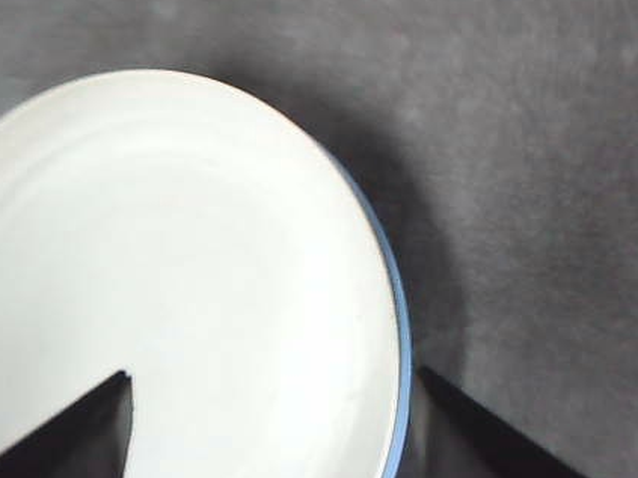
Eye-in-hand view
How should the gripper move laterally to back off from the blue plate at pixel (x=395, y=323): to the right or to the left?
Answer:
left
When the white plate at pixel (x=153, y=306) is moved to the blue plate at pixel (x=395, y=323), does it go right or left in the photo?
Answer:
right
